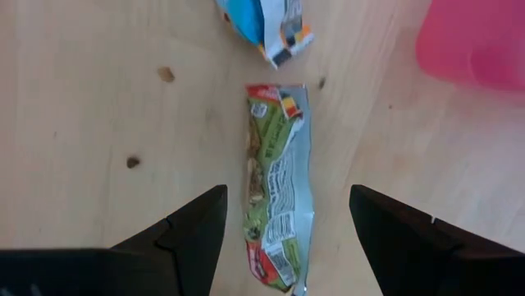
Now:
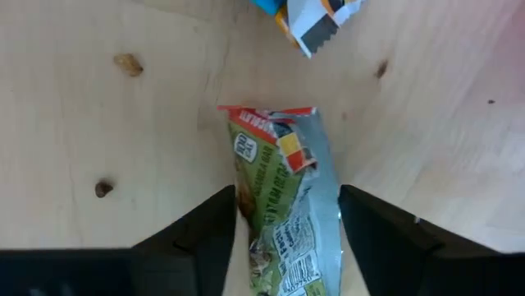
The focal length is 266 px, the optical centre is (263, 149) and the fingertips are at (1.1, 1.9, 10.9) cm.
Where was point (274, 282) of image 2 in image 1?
[262, 221]
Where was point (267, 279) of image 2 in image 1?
[258, 215]
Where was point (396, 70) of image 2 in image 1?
[331, 84]
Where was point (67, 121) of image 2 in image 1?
[117, 109]
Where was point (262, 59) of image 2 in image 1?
[249, 75]
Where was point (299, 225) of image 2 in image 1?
[284, 180]
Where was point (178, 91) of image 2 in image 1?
[195, 93]
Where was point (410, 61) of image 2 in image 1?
[338, 77]
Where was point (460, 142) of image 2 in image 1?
[377, 134]
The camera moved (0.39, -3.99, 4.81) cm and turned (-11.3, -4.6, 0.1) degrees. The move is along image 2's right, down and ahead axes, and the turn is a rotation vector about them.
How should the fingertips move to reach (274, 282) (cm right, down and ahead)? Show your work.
Same point in image 1: (262, 221)
Lens distortion: small
With the camera's turn undone = (262, 221) rotated by (11.3, 4.6, -0.1) degrees = (283, 167)
Parallax in y = 167 - 282 = -115 px
Pixels from centre = 167 - 149 = 18 px
Depth = (focal length × move down - pixels from centre × move ahead) / parallax = (266 × (-3.99) - 18 × 4.81) / (-115) = (-1061.34 - 86.58) / (-115) = -1147.92 / (-115) = 10.0 cm
Right of the camera = (x - centre x) × depth / focal length = (274 - 263) × 10.0 / 266 = 0.4 cm
Down from the camera = (y - centre y) × depth / focal length = (282 - 149) × 10.0 / 266 = 5.0 cm
From the fingertips = (right, down, depth) - fingertips = (0.4, 5.0, 10.0) - (1.1, 1.9, 10.9) = (-0.7, 3.1, -0.9) cm
Between the fingers? no
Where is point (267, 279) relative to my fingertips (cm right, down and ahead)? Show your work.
Same point in image 1: (258, 215)
Lens distortion: small
With the camera's turn undone = (258, 215) rotated by (11.3, 4.6, -0.1) degrees = (279, 161)
Parallax in y = 161 - 279 = -118 px
Pixels from centre = 161 - 149 = 12 px
Depth = (focal length × move down - pixels from centre × move ahead) / parallax = (266 × (-3.99) - 12 × 4.81) / (-118) = (-1061.34 - 57.72) / (-118) = -1119.06 / (-118) = 9.5 cm
Right of the camera = (x - centre x) × depth / focal length = (267 - 263) × 9.5 / 266 = 0.1 cm
Down from the camera = (y - centre y) × depth / focal length = (279 - 149) × 9.5 / 266 = 4.6 cm
From the fingertips = (right, down, depth) - fingertips = (0.1, 4.6, 9.5) - (1.1, 1.9, 10.9) = (-1.0, 2.7, -1.4) cm
Between the fingers? no
